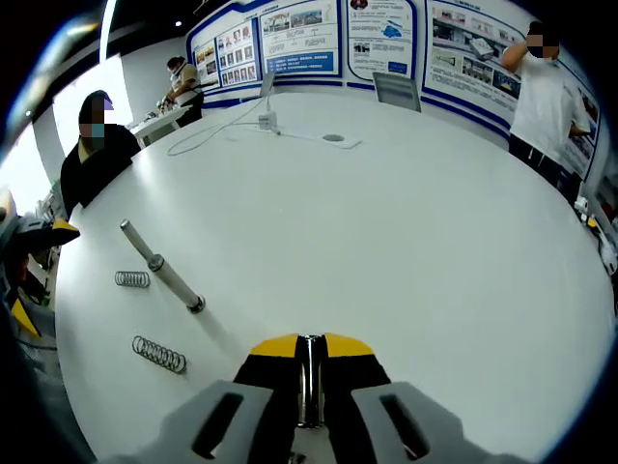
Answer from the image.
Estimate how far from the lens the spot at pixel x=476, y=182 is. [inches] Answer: I'd say 10.2in.
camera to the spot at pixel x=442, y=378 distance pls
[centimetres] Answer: The spot at pixel x=442, y=378 sits about 9.2cm away.
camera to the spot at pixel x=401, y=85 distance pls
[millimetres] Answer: Somewhere near 984mm.
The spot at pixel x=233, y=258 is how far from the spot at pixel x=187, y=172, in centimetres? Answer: About 23.9cm, straight-line.
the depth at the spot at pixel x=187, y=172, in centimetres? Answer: Looks like 29.5cm.
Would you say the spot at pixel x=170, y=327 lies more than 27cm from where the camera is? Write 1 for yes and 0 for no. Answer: 0
